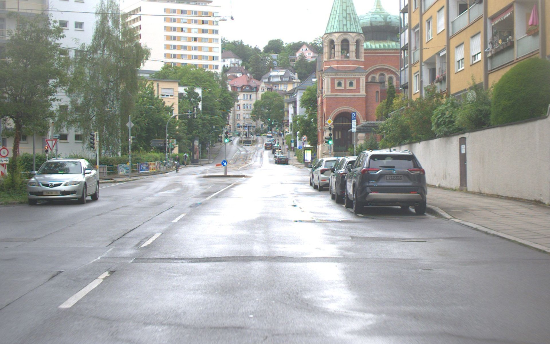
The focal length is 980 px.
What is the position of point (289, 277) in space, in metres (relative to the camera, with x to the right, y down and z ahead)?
(0.20, 1.37, 12.39)

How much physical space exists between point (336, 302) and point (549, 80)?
2203 centimetres

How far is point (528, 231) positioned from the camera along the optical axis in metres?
19.5

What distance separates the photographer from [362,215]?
2514 centimetres

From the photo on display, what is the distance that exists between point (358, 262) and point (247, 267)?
1797 millimetres

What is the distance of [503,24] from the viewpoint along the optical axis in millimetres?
45055

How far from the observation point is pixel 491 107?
33203 mm

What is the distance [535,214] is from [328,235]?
706cm

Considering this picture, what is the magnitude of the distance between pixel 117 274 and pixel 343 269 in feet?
9.89

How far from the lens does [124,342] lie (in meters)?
8.37

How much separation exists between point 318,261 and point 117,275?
10.5ft

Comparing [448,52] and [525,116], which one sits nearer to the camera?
[525,116]

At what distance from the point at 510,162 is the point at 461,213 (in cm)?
596

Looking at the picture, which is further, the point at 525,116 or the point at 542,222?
the point at 525,116

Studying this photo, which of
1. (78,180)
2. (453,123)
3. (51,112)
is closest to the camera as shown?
(78,180)

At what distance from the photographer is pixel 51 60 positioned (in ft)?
106

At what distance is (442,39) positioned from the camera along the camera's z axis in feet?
196

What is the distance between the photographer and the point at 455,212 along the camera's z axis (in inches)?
965

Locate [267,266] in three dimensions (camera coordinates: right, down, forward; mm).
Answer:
(-75, 1344, 13531)

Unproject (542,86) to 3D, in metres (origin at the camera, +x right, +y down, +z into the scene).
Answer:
(8.38, -2.53, 30.51)

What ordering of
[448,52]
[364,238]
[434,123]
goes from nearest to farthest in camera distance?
1. [364,238]
2. [434,123]
3. [448,52]

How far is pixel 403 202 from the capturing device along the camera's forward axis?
24.7m

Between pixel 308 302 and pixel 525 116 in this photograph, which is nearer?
pixel 308 302
